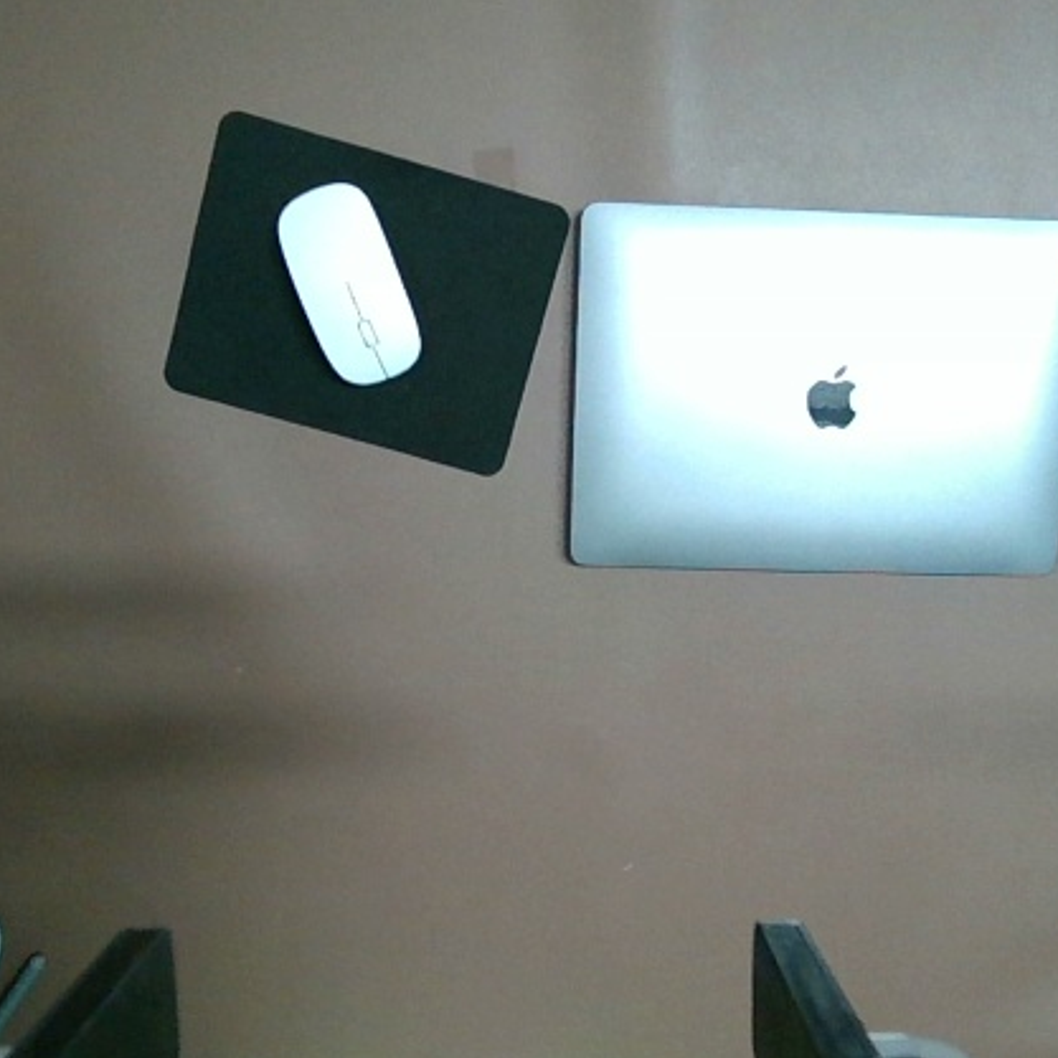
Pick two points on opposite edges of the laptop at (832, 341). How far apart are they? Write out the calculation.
Physical size ≈ 21.1 cm
Edge pixels: (823, 572), (837, 214)
Size in the image = sqrt((837 - 823)^2 + (572 - 214)^2) = 358 px
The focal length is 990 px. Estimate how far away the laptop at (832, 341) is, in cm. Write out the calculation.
Depth = focal length * physical size / size in the image = 990 * 21.1 / 358 = 58.3 cm
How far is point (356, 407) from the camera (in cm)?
58.9
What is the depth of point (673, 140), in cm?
56.4
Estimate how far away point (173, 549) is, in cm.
60.2
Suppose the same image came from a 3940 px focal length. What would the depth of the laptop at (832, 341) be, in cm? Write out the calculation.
Depth = focal length * physical size / size in the image = 3940 * 21.1 / 358 = 232.2 cm
